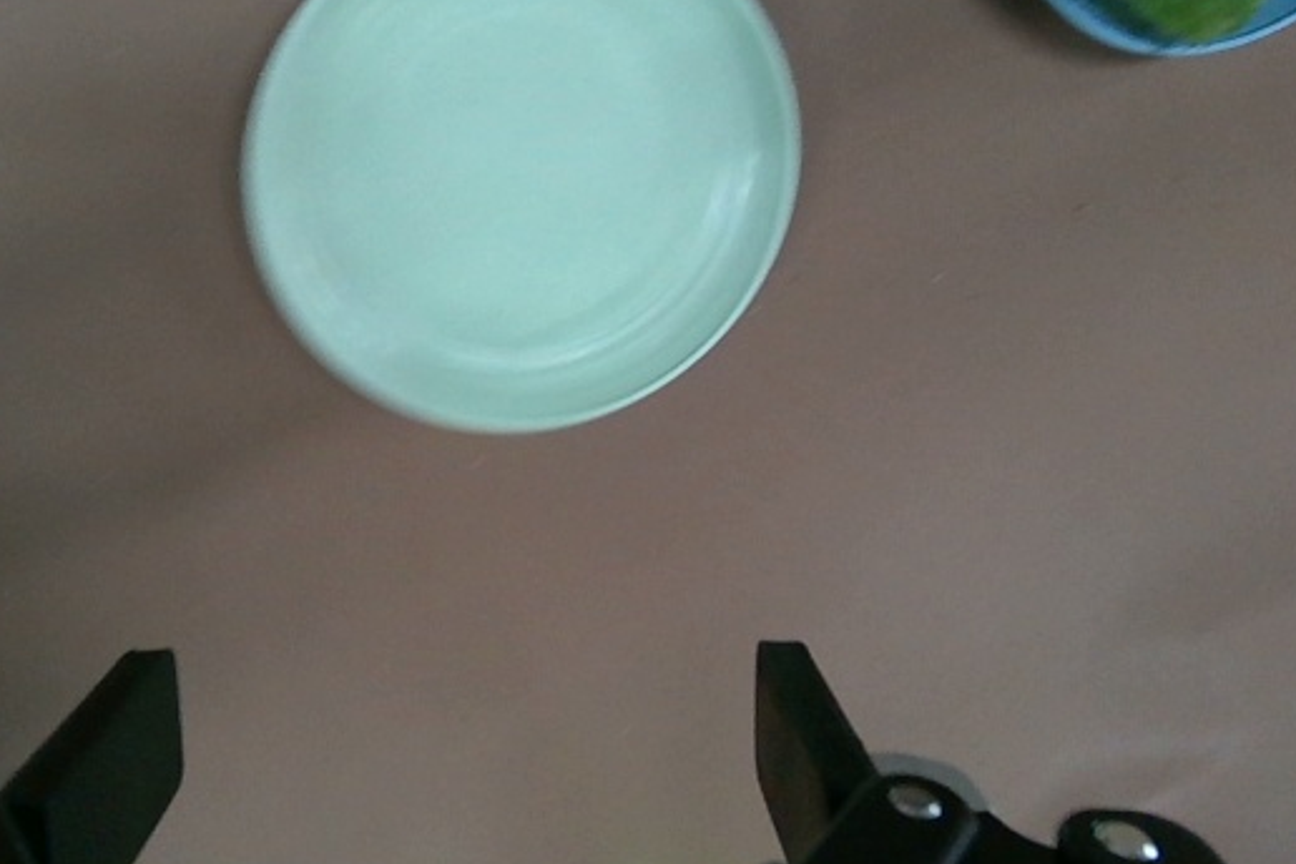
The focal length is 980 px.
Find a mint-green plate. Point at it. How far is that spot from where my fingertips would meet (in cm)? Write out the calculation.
Where the fingertips would meet: at (474, 667), depth ≈ 16.4 cm
Mint-green plate: at (523, 139), depth ≈ 36.4 cm
Forward = object depth - fingertip depth = 36.4 - 16.4 = 20.0 cm
Right of the fingertips ≈ 0.6 cm
Down from the fingertips ≈ -12.2 cm
Straight-line distance = √(forward² + right² + down²) = √(20.0² + 0.6² + (-12.2)²) = 23.4 cm
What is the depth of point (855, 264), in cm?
41.6
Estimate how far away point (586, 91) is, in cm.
36.1
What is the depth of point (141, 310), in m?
0.368
